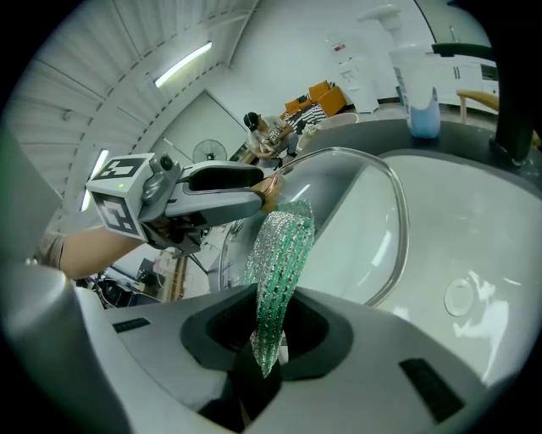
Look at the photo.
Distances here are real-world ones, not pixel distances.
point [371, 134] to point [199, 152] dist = 3.16 m
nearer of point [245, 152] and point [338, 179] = point [338, 179]
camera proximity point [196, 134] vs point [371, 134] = point [371, 134]
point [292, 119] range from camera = 2.36 m
